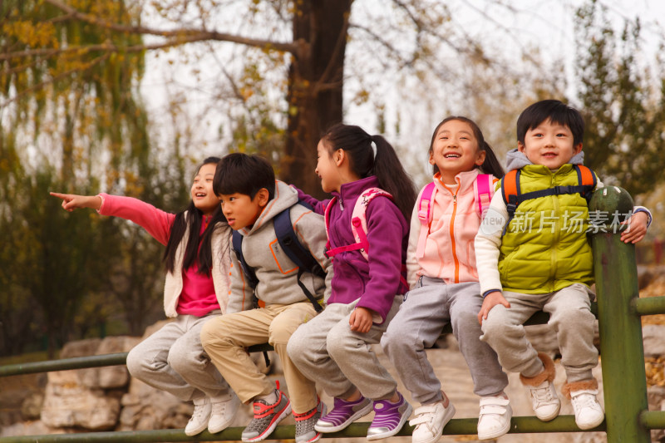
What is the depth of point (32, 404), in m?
8.086
